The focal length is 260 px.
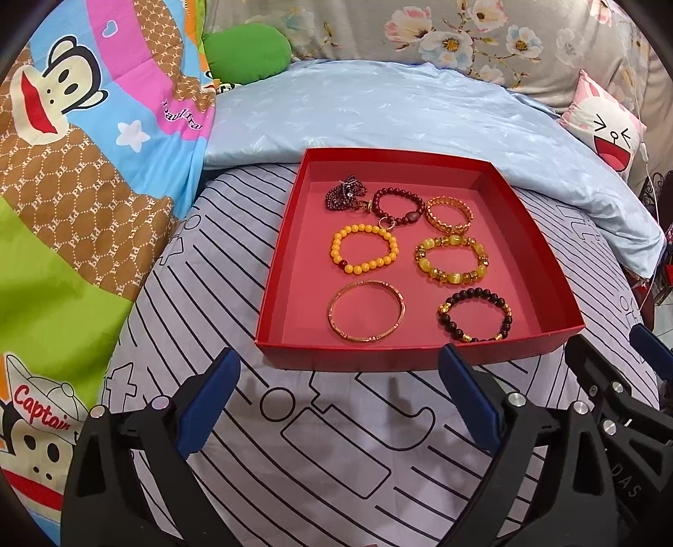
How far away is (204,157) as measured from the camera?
1.077 feet

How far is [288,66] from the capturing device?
72.6 centimetres

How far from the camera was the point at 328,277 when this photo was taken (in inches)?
8.88

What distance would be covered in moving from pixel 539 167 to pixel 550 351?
34.0 cm

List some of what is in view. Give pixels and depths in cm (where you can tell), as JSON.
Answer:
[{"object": "striped sheet", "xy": [336, 455], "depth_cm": 14.1}, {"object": "cartoon blanket", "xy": [84, 177]}, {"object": "gold bangle", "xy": [367, 312]}, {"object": "red tray", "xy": [420, 358], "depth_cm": 14.9}]

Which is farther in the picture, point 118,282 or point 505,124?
point 505,124

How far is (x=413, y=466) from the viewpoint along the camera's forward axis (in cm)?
13.2

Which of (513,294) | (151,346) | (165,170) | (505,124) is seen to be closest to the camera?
(151,346)

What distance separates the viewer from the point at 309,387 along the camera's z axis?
170 mm

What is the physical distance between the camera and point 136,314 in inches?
7.98

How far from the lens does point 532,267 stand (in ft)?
0.667

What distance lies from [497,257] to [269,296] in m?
0.228

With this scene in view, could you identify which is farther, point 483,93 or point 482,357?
point 483,93

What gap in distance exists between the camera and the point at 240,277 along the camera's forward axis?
22.9cm

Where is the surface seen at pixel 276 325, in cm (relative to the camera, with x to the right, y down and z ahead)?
(-4.2, 3.7, 17.8)

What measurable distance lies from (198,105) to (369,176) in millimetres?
420

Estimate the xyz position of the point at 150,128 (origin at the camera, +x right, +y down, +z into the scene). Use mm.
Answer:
(-301, -234, 288)

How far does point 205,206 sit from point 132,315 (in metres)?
0.166
